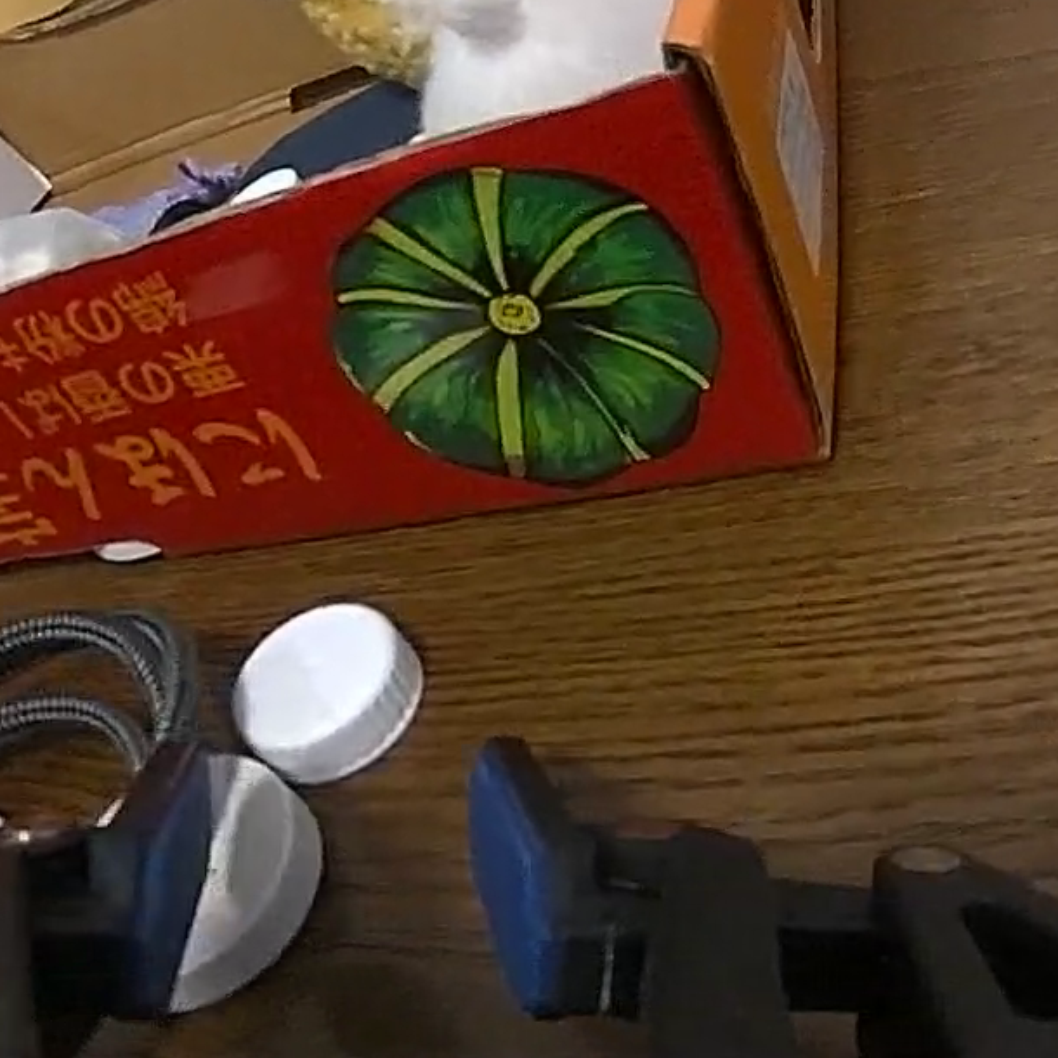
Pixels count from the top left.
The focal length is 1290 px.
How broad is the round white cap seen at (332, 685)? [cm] about 2.8 centimetres
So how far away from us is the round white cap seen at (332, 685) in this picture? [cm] about 19.3 centimetres
